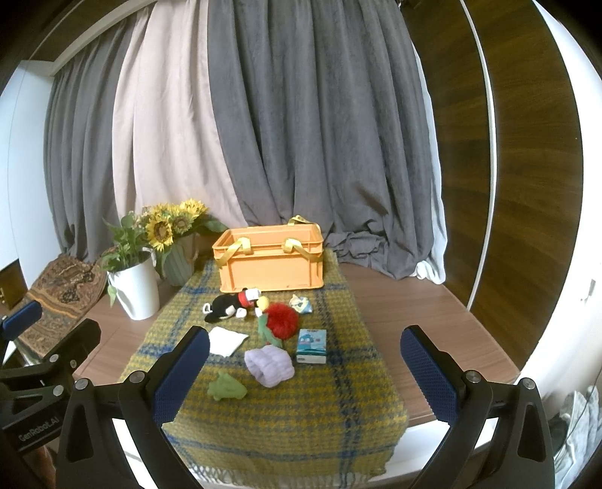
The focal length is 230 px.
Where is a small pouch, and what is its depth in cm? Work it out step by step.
Position in the image: (301, 302)
Edges: (289, 302), (312, 307)
Apparent span = sqrt((312 - 289)**2 + (307 - 302)**2) = 24 px
True span ~ 5.5 cm
Distance from the camera = focal length * true span / apparent span = 230 * 5.5 / 24 = 52.7 cm
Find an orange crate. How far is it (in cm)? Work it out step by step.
Position in the image: (272, 264)
Edges: (216, 261), (322, 255)
Apparent span = sqrt((322 - 216)**2 + (261 - 255)**2) = 106 px
True span ~ 28.0 cm
Distance from the camera = focal length * true span / apparent span = 230 * 28.0 / 106 = 60.8 cm
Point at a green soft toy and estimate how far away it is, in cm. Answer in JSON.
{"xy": [225, 387], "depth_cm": 29.7}
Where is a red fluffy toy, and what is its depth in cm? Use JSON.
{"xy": [282, 320], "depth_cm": 43.7}
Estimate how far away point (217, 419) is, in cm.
27.1
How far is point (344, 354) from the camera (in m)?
0.405
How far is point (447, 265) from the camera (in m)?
0.611
